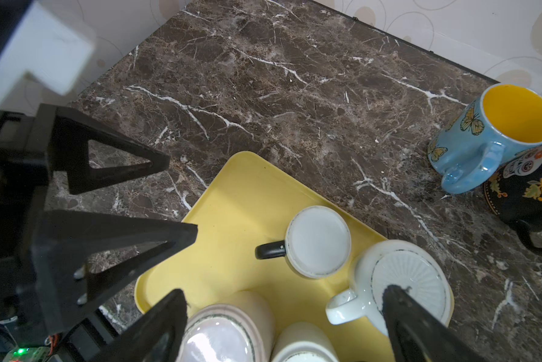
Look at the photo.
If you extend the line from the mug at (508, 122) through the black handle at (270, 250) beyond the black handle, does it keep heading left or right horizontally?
Left.
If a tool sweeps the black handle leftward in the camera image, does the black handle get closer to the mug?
No.
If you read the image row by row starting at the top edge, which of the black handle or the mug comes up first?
The mug.
